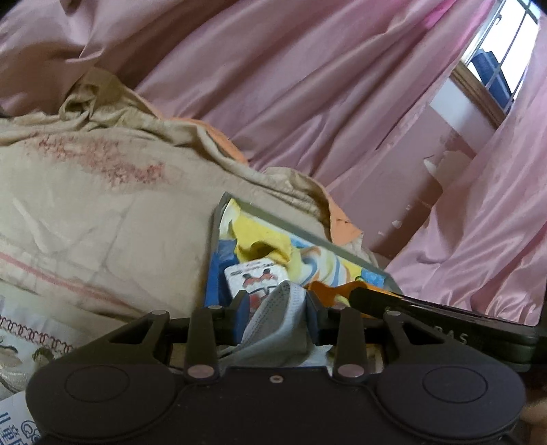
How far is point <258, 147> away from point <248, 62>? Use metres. 0.16 m
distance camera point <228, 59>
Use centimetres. 34 cm
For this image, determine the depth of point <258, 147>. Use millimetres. 462 mm
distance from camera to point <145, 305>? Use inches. 6 in
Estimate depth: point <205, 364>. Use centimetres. 6 cm
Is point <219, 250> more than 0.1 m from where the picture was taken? Yes
